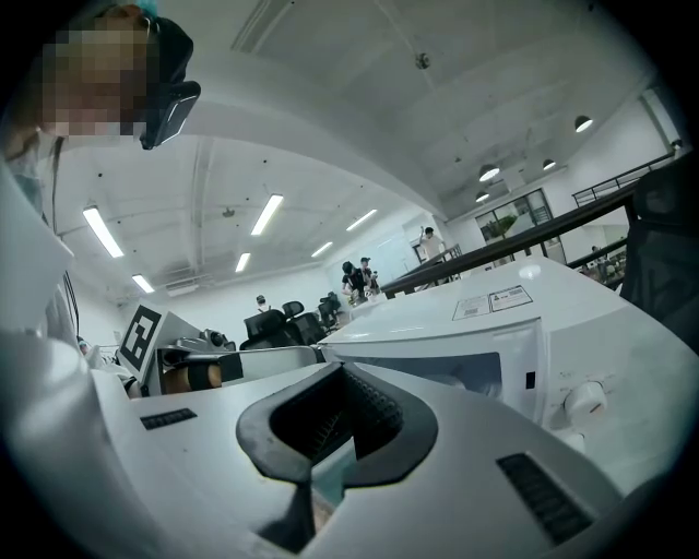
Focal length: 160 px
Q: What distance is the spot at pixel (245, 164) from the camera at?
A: It's roughly 203 centimeters from the lens.
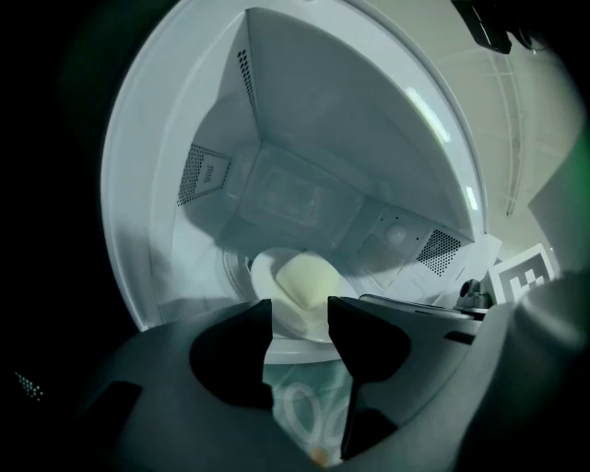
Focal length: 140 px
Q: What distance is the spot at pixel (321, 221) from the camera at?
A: It's roughly 35 centimeters from the lens.
